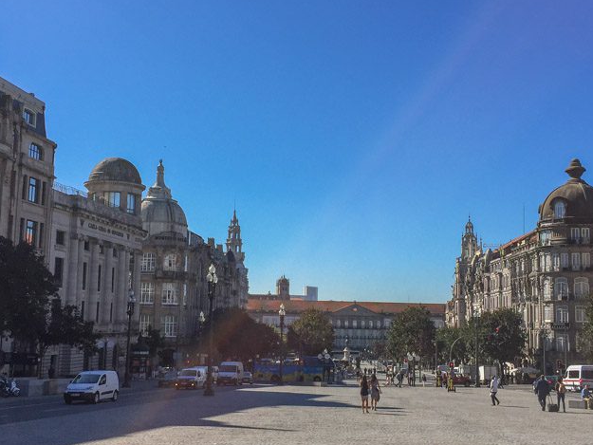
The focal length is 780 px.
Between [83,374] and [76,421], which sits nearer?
[76,421]

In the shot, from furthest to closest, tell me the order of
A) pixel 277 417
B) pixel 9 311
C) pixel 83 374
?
pixel 9 311
pixel 83 374
pixel 277 417

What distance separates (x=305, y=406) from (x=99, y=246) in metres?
45.9

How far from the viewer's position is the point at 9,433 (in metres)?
22.1

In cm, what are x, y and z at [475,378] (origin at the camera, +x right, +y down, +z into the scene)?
(1696, 1471, 7345)

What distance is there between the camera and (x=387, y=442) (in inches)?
818

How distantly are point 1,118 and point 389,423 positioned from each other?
44041mm

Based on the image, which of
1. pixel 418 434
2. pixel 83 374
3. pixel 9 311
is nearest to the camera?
pixel 418 434

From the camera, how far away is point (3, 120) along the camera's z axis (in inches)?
2354

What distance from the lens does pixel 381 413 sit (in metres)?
32.6

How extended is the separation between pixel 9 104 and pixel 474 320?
154 feet

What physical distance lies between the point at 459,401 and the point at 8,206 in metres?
37.0

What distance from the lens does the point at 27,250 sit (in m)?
51.1

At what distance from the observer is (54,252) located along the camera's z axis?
226 feet

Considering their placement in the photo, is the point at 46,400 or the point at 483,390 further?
the point at 483,390

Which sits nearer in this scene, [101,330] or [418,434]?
[418,434]

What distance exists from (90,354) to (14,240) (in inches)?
654

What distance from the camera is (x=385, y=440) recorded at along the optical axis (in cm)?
2127

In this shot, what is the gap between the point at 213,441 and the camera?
20523mm

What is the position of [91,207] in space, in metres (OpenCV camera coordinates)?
(-19.57, -1.46, 75.02)

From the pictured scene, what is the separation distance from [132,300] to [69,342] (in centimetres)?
545

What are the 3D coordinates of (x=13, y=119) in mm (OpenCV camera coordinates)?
(-22051, -8080, 61304)

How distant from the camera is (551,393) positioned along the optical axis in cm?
5448
